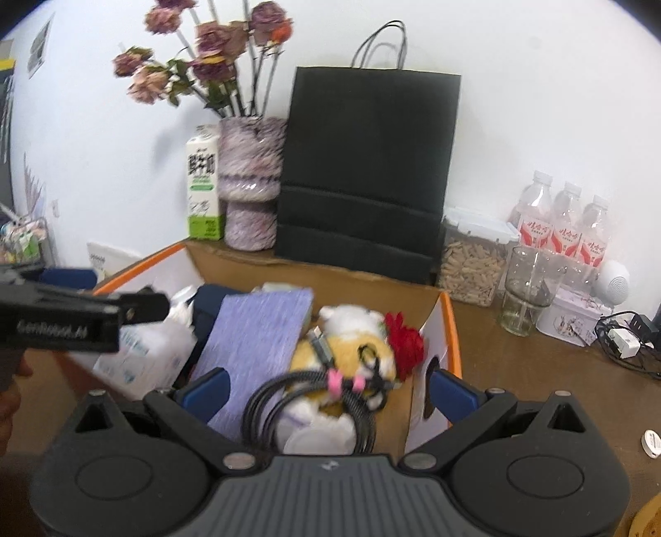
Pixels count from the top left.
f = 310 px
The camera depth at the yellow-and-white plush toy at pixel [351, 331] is 10 in.
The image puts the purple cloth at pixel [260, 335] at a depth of 10 in.
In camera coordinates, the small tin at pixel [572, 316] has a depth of 14 in.
